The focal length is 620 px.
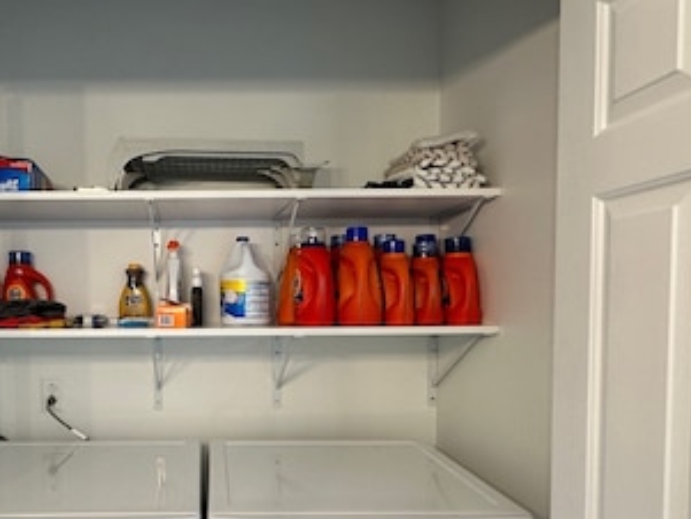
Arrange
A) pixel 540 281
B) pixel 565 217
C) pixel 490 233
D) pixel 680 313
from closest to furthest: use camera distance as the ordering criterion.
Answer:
pixel 680 313 → pixel 565 217 → pixel 540 281 → pixel 490 233

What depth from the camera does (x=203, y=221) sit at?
83.2 inches

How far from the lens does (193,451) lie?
1.85m

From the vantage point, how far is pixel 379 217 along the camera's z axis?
2.19 meters

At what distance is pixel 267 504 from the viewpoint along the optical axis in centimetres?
145

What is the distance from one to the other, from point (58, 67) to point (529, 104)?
1491 mm

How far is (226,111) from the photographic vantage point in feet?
7.23

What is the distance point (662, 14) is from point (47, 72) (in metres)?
1.79

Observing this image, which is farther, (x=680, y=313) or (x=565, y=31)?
(x=565, y=31)

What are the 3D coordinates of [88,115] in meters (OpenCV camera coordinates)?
(-0.90, -0.50, 2.08)

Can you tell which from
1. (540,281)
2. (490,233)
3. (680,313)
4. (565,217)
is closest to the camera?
(680,313)

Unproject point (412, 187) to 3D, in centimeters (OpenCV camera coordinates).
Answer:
(16, -20, 193)

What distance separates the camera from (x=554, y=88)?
1681mm

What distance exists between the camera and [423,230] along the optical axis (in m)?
2.31

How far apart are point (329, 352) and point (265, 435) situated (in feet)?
1.22

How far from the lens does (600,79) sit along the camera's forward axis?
1.27 metres

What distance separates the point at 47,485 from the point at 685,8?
160 cm

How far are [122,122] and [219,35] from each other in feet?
1.49

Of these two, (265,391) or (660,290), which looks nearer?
(660,290)

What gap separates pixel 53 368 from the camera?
6.50ft

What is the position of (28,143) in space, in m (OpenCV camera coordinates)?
(-1.11, -0.41, 2.02)

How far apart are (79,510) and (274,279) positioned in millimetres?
1053

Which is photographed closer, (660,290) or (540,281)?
(660,290)
